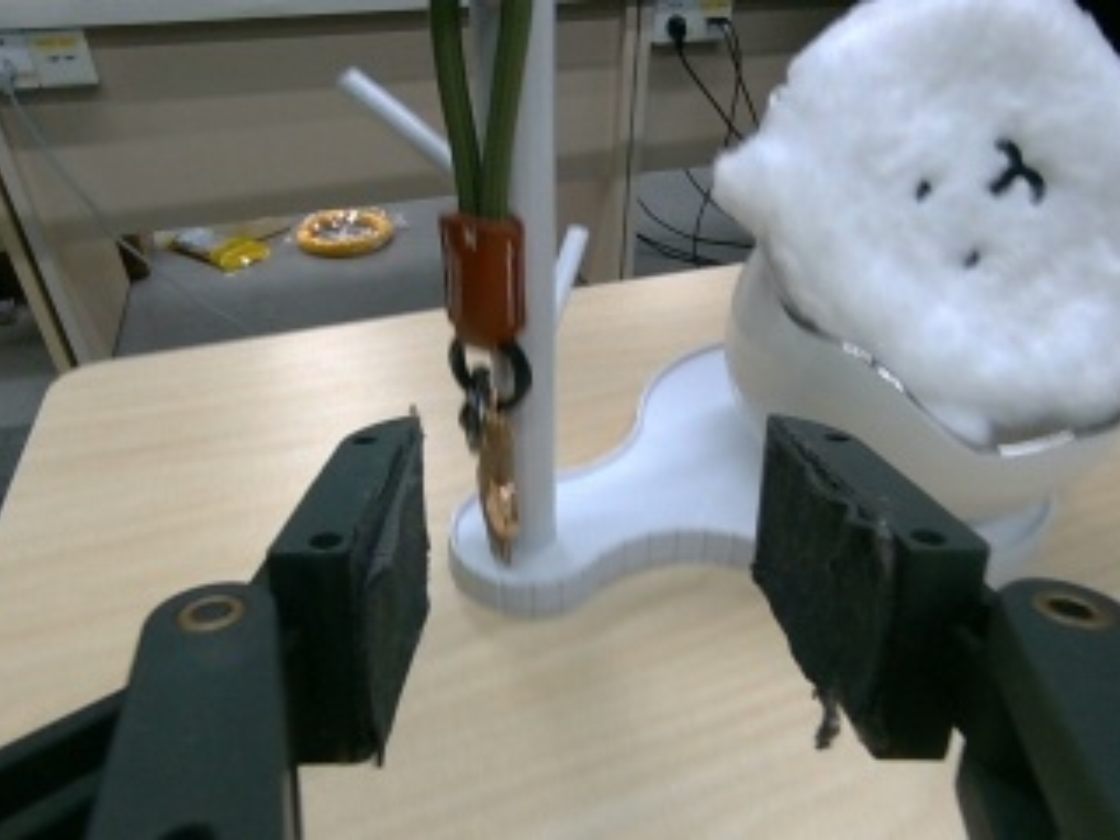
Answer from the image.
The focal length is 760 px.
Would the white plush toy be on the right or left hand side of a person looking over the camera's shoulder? right
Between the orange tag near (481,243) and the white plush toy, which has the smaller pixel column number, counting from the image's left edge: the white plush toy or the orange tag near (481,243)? the orange tag
